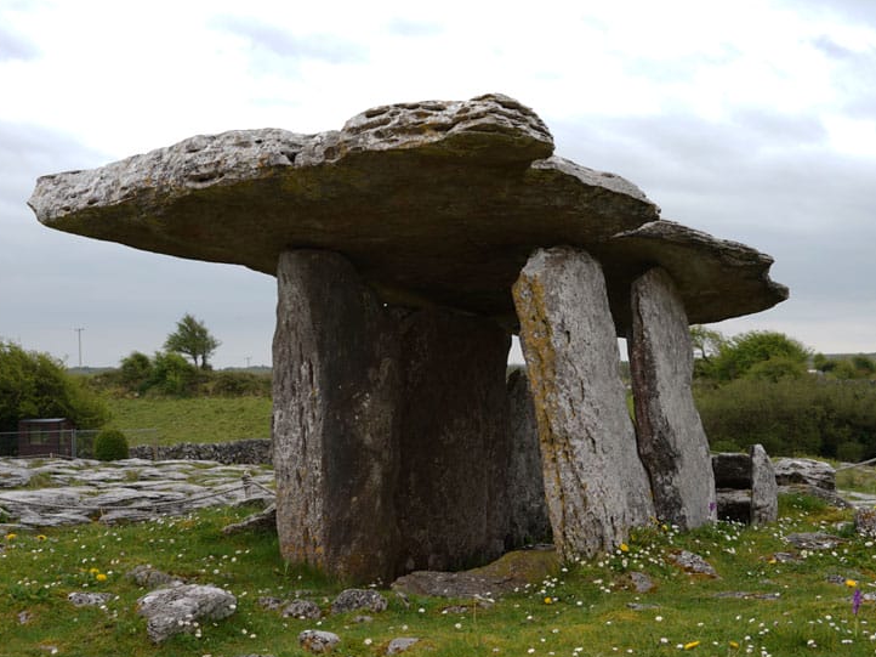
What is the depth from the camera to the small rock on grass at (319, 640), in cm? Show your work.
Edges: (298, 640), (340, 640)
Actual size parallel to the image plane ~ 34.3 cm
Apparent size = 340 - 298 = 42 px
Focal length ~ 930 px
Distance = focal length * actual size / apparent size = 930 * 34.3 / 42 = 759.5 cm
